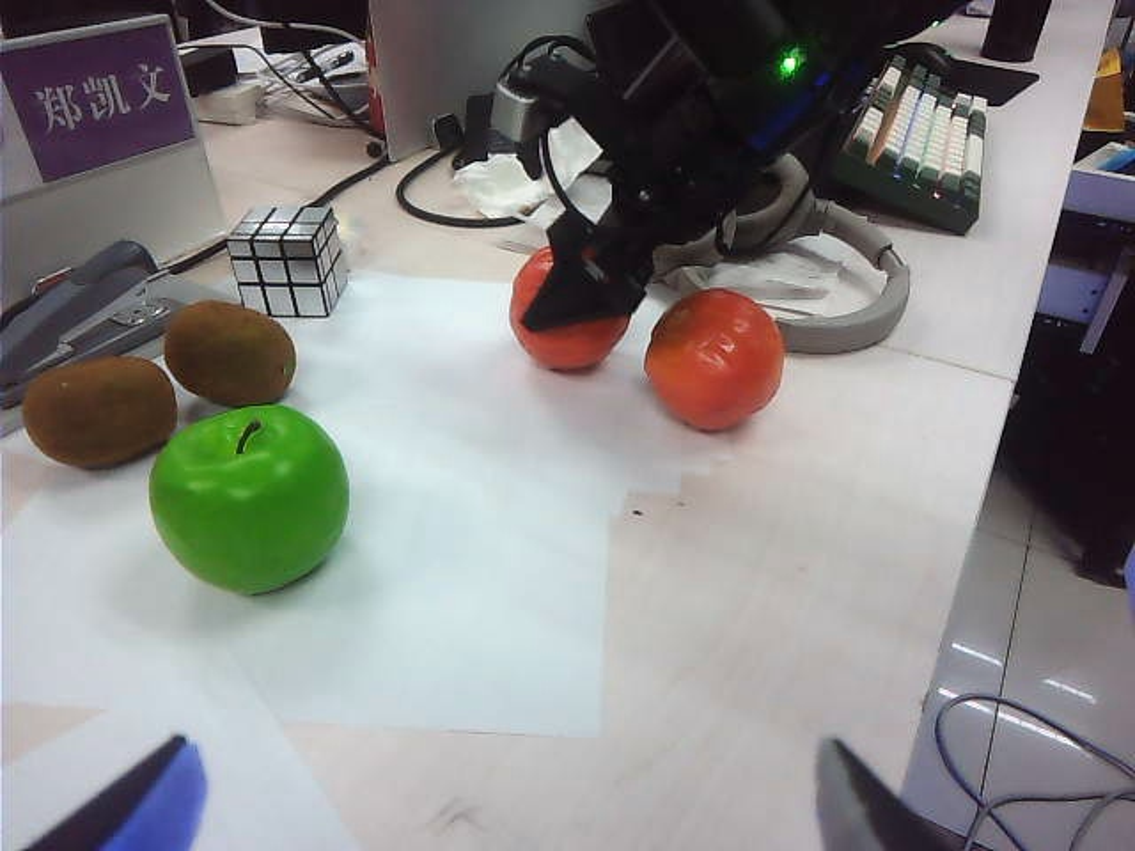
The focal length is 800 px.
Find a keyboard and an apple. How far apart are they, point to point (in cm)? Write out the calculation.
Keyboard: at (912, 151), depth ≈ 72.4 cm
Apple: at (250, 500), depth ≈ 32.8 cm
Difference across the image ≈ 51.1 cm
Depth difference = 72.4 - 32.8 = 39.6 cm
Total distance = √(difference across the image² + depth difference²) = √(51.1² + 39.6²) = 64.6 cm
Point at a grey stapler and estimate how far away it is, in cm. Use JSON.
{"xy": [100, 311], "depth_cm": 50.5}
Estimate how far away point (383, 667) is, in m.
0.336
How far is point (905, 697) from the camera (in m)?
0.327
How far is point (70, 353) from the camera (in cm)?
49.5
